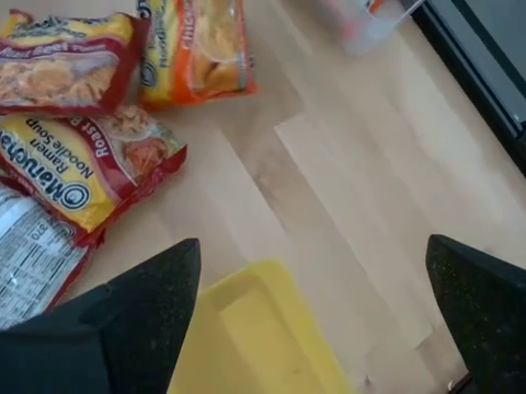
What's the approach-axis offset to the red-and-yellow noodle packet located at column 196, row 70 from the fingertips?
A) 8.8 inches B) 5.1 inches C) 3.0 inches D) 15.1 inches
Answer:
A
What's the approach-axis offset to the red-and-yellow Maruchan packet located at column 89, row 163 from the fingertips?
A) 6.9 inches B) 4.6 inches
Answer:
A
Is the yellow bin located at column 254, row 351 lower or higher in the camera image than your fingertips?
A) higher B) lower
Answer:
B
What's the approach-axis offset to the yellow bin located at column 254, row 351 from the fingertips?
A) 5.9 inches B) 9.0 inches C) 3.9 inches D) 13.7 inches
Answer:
A
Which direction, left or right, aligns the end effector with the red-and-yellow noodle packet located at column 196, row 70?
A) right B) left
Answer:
B
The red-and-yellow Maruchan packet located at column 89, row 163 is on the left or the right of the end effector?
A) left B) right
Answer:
A
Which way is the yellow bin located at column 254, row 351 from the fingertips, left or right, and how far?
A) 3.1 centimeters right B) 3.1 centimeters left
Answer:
B
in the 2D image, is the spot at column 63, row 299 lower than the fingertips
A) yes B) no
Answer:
A
